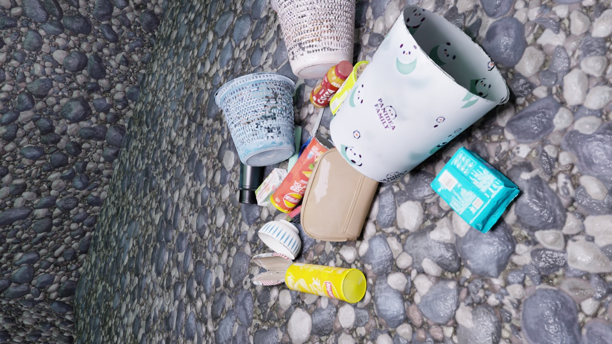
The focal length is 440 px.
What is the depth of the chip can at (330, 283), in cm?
99.3
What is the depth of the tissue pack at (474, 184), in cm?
74.6
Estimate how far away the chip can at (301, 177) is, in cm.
112.0
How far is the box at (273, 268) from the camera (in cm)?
116.7
